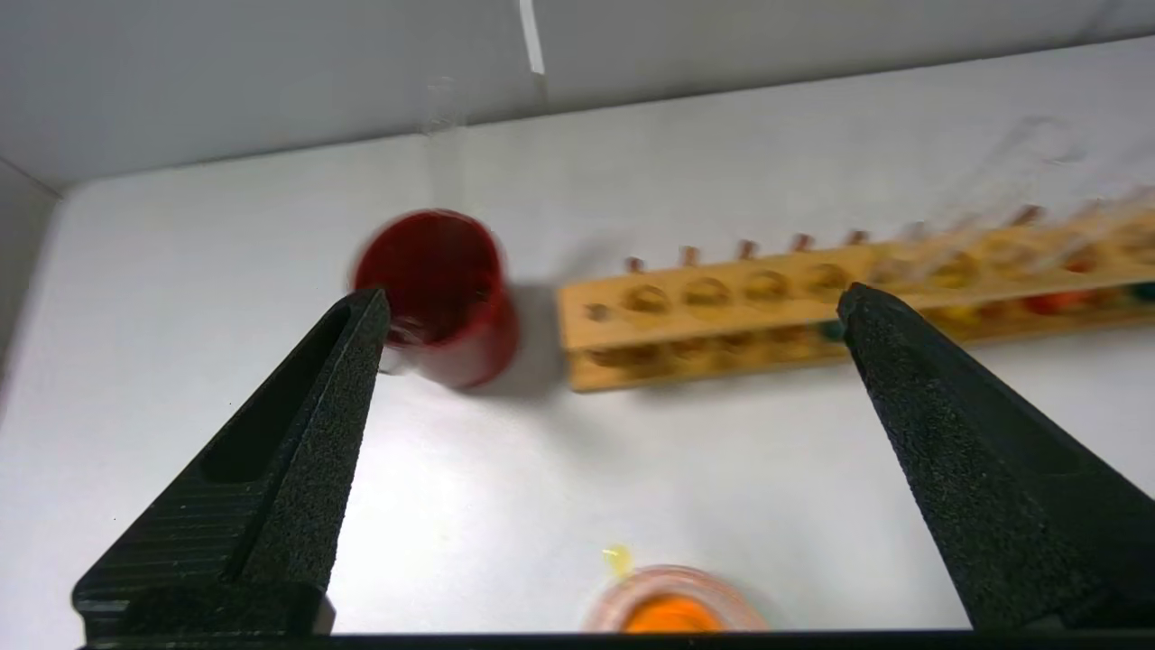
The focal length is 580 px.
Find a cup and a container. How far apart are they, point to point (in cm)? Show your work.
Cup: at (432, 289), depth ~ 36.0 cm
Container: at (672, 619), depth ~ 30.2 cm
Difference across the image ~ 22.4 cm
Depth difference = 36.0 - 30.2 = 5.8 cm
Total distance = sqrt(difference across the image**2 + depth difference**2) = sqrt(22.4**2 + 5.8**2) = 23.1 cm
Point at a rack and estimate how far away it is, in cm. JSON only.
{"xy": [767, 298], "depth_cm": 28.5}
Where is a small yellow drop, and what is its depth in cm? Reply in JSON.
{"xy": [616, 561], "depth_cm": 32.3}
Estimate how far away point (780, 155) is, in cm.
41.1
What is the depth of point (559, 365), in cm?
36.9
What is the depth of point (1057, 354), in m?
0.341
